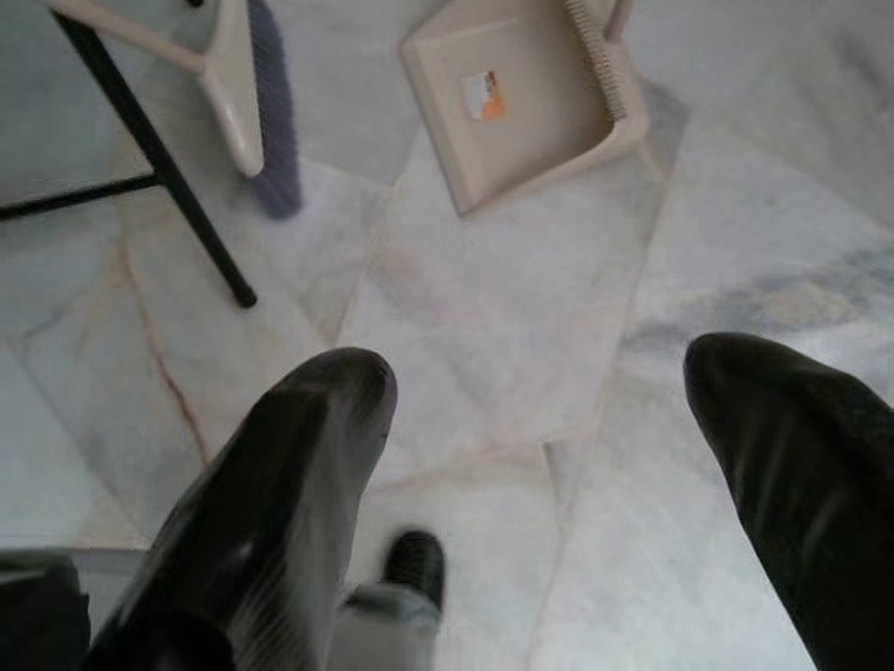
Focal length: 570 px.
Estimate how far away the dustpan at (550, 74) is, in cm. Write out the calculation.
Real size ≈ 24.9 cm
Opposite edges: (426, 120), (624, 47)
Size in the image = √((624 - 426)² + (120 - 47)²) = 211 px
Depth = focal length · real size / size in the image = 570 · 24.9 / 211 = 67.3 cm
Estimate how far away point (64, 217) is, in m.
0.74
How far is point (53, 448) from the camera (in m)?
0.69
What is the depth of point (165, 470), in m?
0.68
